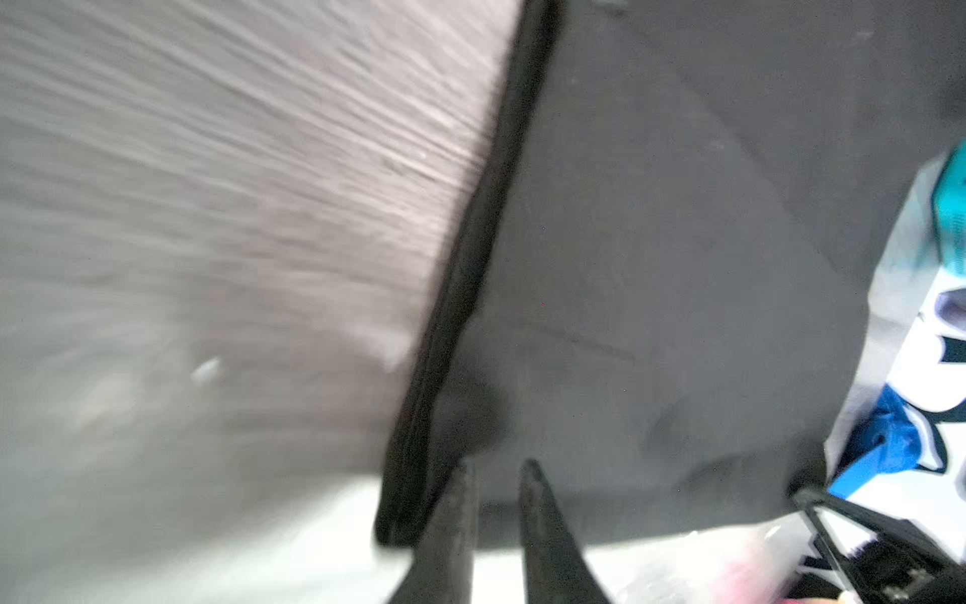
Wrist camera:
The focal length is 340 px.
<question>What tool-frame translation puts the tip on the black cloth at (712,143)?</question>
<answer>You'd move 7.3 centimeters right, 7.8 centimeters up and 5.8 centimeters forward.</answer>
